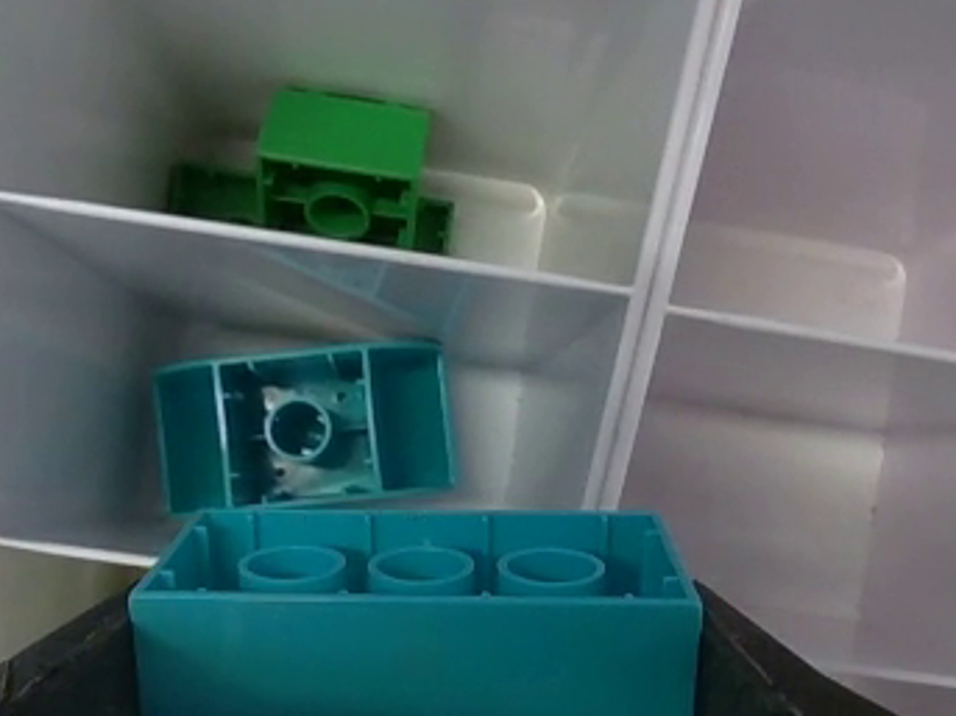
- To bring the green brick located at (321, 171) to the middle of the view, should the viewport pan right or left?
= left
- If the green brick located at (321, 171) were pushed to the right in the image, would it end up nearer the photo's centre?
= yes
